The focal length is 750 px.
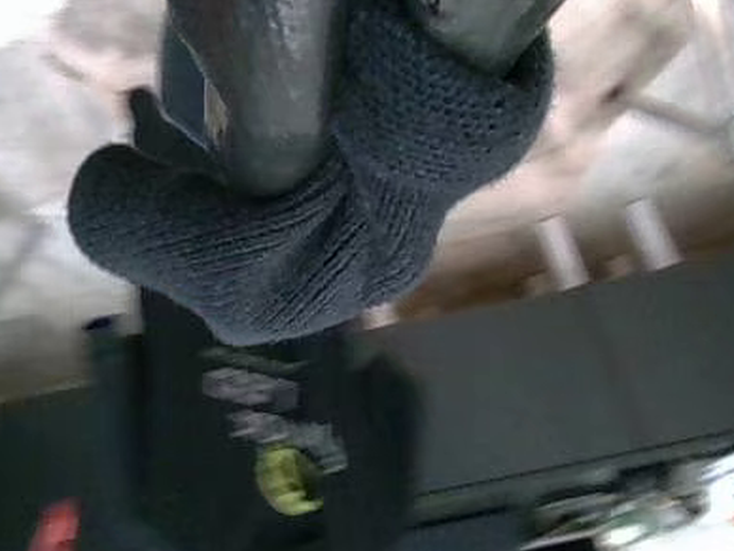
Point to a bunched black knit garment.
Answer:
[324, 214]

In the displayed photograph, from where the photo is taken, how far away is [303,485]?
80.7cm

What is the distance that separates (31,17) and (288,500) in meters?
0.688

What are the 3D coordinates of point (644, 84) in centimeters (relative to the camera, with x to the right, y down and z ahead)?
(48.6, -33.6, 133.0)

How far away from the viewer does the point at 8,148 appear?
44.37 inches

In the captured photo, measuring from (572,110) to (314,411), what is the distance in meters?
0.800

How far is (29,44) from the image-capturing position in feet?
3.191

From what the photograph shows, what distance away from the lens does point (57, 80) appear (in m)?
1.036

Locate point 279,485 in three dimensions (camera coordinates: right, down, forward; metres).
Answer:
(-0.092, 0.219, 0.790)

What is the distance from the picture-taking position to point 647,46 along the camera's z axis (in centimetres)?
124.9

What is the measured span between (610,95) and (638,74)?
59 millimetres

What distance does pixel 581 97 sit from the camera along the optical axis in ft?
4.371

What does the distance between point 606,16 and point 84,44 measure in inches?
30.86

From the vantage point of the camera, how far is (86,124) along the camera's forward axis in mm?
1122

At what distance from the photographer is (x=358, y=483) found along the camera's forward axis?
0.847 metres
